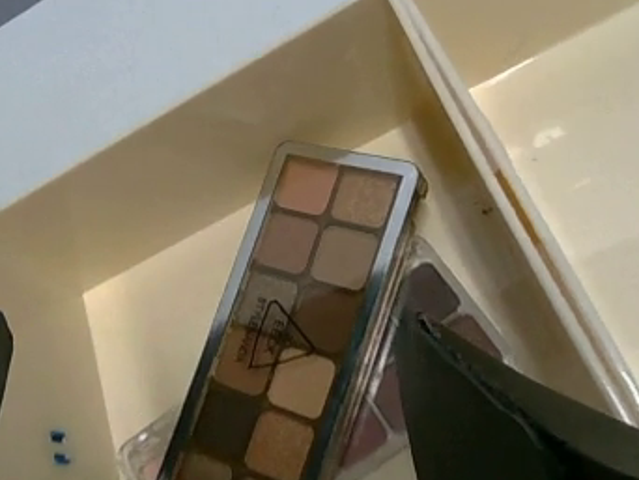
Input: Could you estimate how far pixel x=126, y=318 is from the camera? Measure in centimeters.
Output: About 28 centimeters from the camera.
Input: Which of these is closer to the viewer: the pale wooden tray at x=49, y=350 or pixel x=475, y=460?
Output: I'd say pixel x=475, y=460.
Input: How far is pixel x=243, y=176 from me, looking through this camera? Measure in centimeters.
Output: I'd say 27 centimeters.
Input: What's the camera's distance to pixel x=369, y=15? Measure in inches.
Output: Roughly 9 inches from the viewpoint.
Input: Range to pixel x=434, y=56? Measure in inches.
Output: 8 inches or so.
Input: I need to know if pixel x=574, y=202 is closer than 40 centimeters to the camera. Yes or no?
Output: yes
